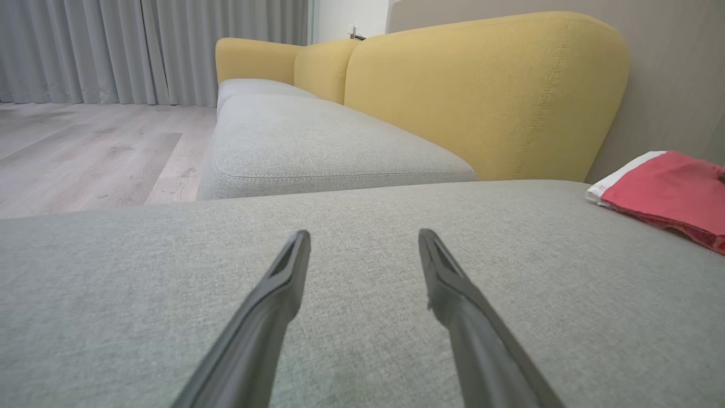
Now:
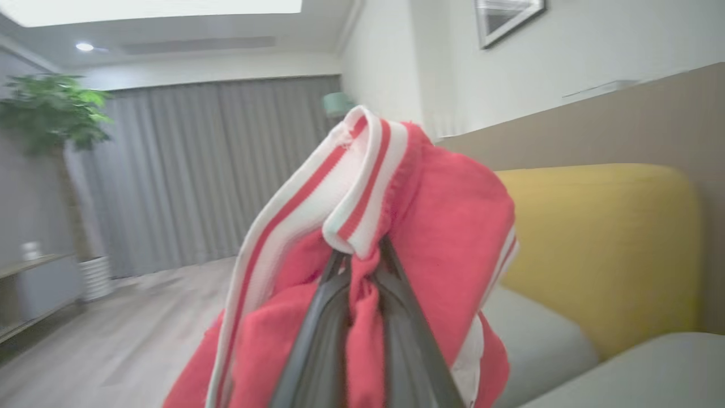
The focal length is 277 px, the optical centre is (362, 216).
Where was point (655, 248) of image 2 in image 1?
[575, 98]
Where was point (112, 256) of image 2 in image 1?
out of view
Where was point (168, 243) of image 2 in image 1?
[59, 70]
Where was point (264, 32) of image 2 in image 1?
out of view
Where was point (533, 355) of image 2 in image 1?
[425, 171]
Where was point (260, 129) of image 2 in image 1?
out of view
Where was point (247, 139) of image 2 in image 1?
out of view
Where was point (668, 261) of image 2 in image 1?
[581, 120]
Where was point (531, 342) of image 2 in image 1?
[426, 162]
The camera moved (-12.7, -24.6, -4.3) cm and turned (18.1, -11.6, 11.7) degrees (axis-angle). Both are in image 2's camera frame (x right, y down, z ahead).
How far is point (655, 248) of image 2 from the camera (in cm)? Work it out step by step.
Match in image 1: (575, 98)
Lens distortion: too large to triangulate
Depth ≈ 58.4 cm
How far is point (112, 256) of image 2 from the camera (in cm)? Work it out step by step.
Match in image 1: out of view, so can't triangulate
Depth ≈ 295.1 cm
